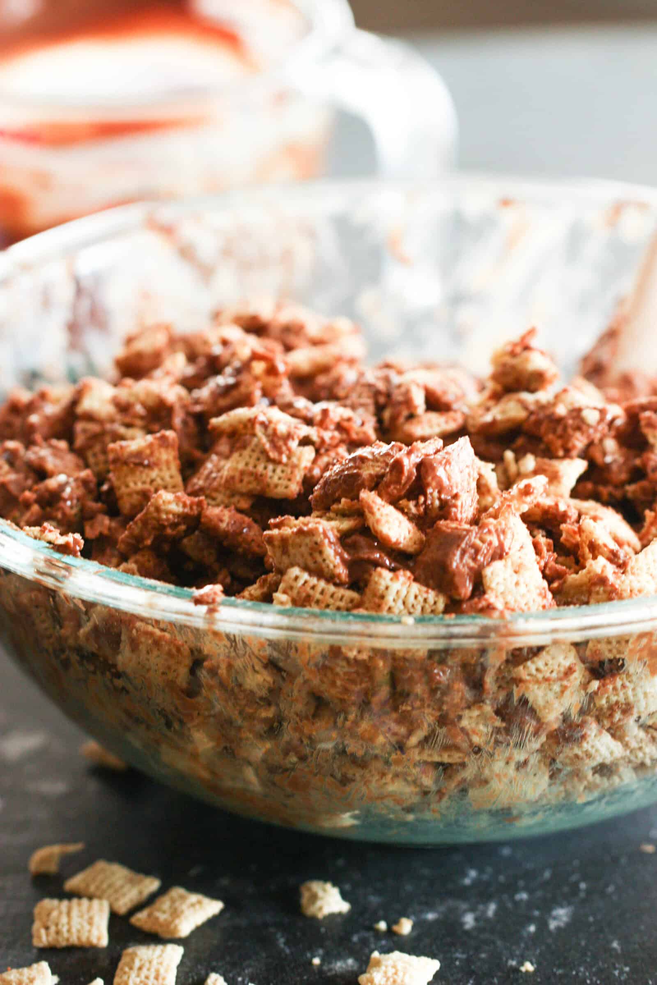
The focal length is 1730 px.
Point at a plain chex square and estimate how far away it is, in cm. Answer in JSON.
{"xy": [176, 913], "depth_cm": 38.7}
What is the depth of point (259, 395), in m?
0.42
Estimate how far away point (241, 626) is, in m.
0.35
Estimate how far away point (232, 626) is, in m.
0.35
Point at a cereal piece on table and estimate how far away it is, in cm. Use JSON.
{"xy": [113, 885], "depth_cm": 39.7}
